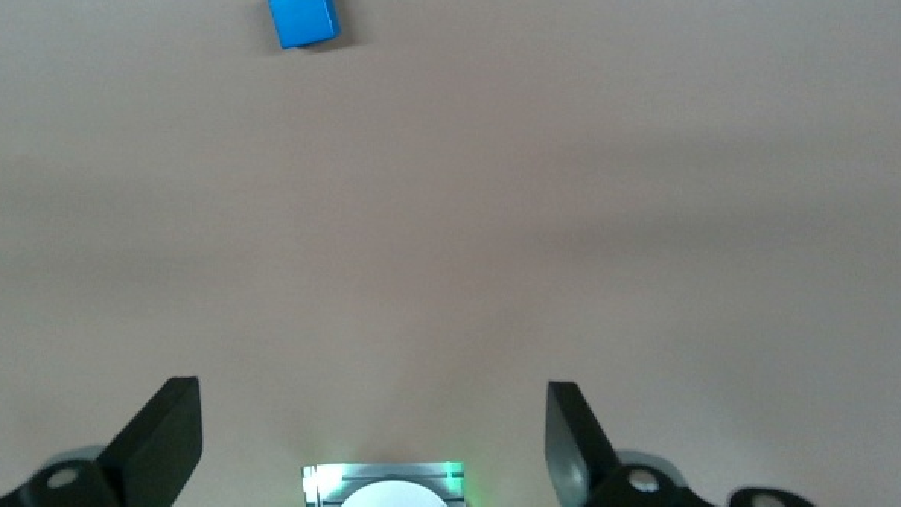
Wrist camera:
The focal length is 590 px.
[INFO] jaw alignment to the blue cube near [305, 17]: Left 8.7cm / up 16.2cm.
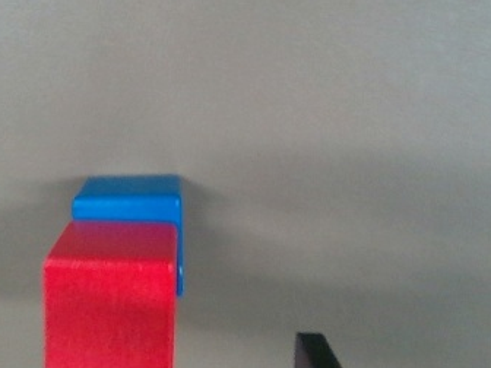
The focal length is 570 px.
[INFO] jaw alignment to the red block near [111, 273]: Left 1.1cm / up 0.7cm.
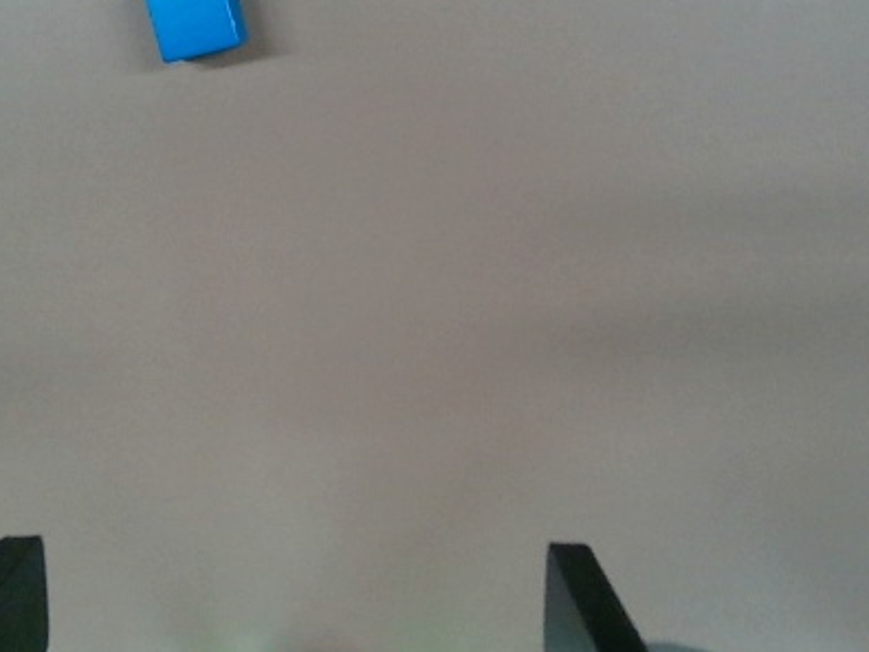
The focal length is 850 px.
[INFO] jaw alignment to the blue block near [196, 16]: Left 8.7cm / up 16.2cm.
